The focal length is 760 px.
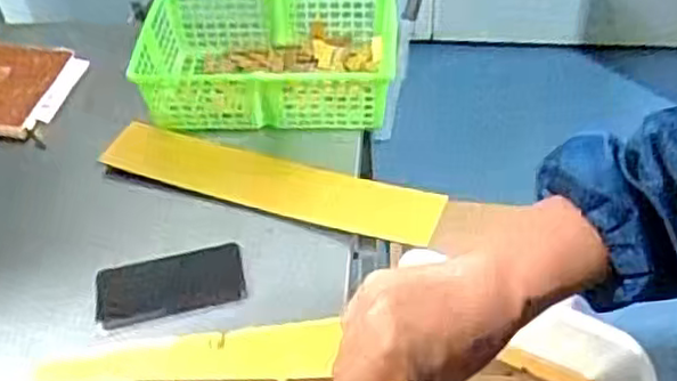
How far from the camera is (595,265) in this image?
429 millimetres

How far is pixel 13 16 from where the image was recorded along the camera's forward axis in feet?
7.28

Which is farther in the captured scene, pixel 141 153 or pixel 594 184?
pixel 141 153

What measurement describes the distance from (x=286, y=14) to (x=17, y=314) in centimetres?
52.3

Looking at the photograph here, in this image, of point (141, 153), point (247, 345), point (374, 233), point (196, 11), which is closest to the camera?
point (247, 345)

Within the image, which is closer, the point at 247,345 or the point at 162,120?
the point at 247,345

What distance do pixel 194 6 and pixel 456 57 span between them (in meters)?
1.15

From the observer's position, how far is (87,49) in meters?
1.13

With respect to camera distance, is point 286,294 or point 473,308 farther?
point 286,294

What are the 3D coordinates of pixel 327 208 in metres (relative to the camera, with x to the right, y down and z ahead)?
(-0.012, 0.020, 0.867)

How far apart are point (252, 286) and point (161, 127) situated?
0.28m

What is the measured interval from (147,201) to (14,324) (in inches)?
8.01

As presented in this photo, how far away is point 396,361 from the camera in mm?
414

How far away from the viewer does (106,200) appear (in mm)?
937

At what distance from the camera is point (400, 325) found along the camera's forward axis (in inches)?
16.57

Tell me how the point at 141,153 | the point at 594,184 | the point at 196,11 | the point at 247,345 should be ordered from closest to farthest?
the point at 594,184
the point at 247,345
the point at 141,153
the point at 196,11

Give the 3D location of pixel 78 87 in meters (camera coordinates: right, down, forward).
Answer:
(-0.374, -0.148, 1.090)

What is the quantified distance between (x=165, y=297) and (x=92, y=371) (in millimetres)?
108

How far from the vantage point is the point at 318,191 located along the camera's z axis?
87.7cm

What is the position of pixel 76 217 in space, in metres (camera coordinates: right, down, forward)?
(-0.320, 0.033, 0.930)

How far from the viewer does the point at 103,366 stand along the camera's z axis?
0.75 meters

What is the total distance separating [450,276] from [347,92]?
1.792ft

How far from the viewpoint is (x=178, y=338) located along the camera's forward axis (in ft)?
2.55
